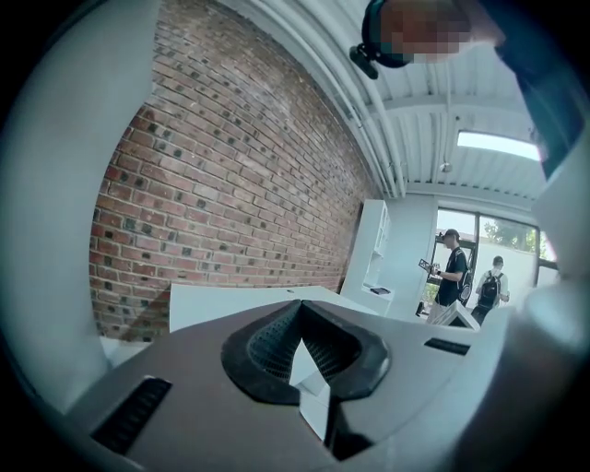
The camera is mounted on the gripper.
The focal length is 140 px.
### What's the depth of the point at 405,148 in this frame?
64.5 in

### From the camera's point of view, is the point at 225,321 more than 5 in away?
nope

### Please tell me the depth of the point at 383,235 as seen from the camera.
71.1 in

### Find out if the point at 396,208 is farther than 43 in from the camera
yep

